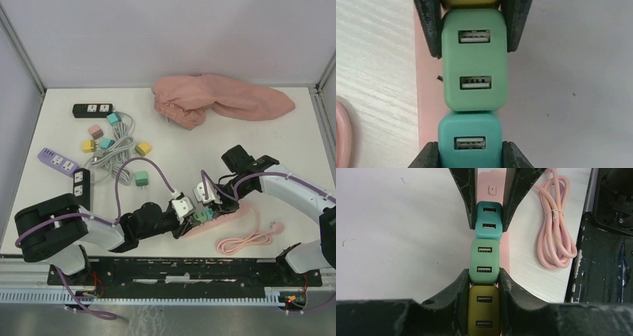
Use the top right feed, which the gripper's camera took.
- Can you tell if the teal plug at x=470, y=163 is more than 5.9 centimetres away from the camera?
- Yes
- Compute the depth of the green plug at x=474, y=60 in camera coordinates.
- Approximately 13.3 centimetres.
- What's the camera depth reading for the surface at x=579, y=161?
- It's 21.6 centimetres away.
- How far is the surface at x=415, y=105 located from the green plug at x=474, y=60?
- Best guess: 8.8 centimetres.
